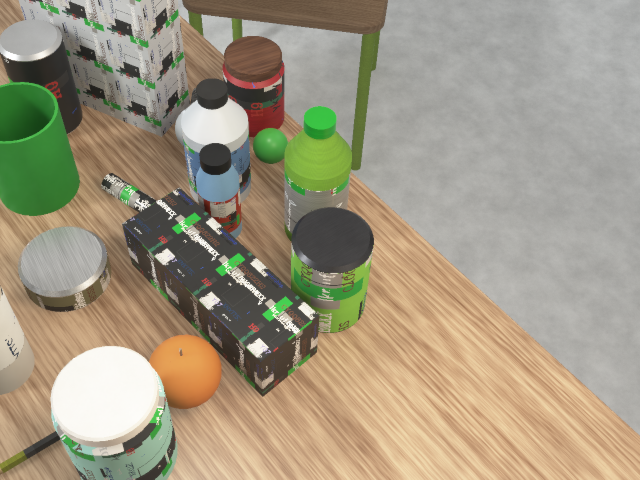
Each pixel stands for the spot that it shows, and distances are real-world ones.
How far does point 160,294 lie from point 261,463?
20.4 cm

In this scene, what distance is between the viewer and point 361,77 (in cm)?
185.1

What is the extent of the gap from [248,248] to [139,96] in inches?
8.50

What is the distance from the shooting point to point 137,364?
2.089ft

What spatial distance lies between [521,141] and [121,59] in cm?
149.6

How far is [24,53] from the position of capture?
85.0 centimetres

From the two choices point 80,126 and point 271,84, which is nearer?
point 271,84

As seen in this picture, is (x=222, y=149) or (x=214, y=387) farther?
(x=222, y=149)

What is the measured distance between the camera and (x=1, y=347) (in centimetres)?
70.4

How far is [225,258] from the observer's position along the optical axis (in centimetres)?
76.9

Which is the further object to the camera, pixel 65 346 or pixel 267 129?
pixel 267 129

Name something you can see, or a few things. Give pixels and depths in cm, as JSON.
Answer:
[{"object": "jar", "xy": [114, 416], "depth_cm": 61.0}]

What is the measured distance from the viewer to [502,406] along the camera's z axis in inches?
30.08

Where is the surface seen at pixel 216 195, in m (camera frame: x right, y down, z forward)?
(-0.100, -0.043, 0.803)

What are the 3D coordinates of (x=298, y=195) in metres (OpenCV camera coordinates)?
(-0.021, -0.043, 0.800)

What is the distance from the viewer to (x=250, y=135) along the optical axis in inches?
37.32

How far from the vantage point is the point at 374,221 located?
0.890m

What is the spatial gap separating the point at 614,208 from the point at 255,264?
4.962 feet
